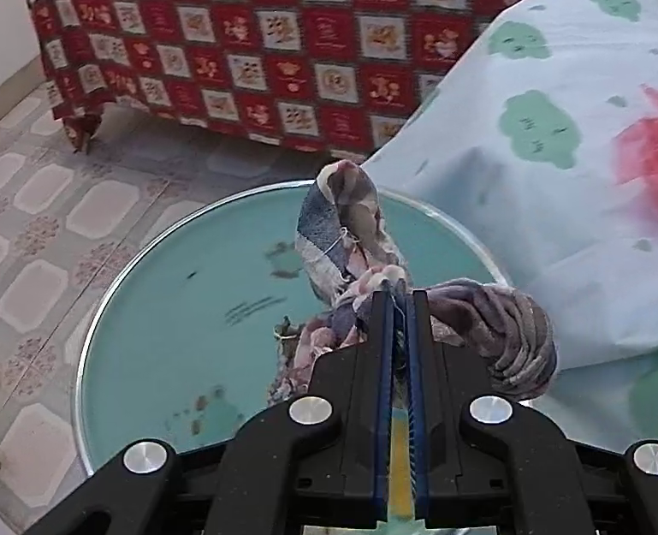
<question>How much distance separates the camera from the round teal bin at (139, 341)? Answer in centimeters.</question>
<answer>~29.5cm</answer>
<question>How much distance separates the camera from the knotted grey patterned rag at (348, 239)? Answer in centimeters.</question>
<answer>~15.2cm</answer>
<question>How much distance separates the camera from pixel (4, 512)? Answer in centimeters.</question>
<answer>~79.9cm</answer>
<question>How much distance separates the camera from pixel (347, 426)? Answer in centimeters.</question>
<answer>~8.1cm</answer>
